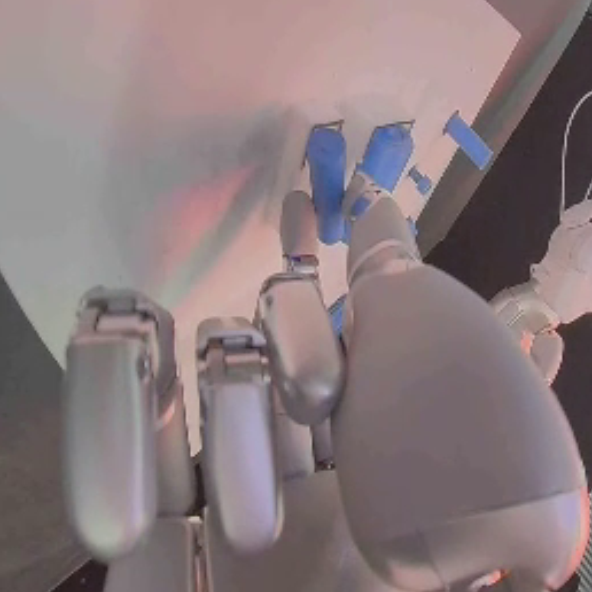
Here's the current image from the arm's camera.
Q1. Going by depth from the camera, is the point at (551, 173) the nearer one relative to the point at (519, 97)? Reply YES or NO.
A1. NO

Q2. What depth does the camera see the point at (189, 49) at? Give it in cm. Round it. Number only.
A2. 7

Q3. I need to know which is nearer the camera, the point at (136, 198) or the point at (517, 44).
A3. point at (136, 198)

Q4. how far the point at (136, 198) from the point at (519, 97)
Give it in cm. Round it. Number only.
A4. 56

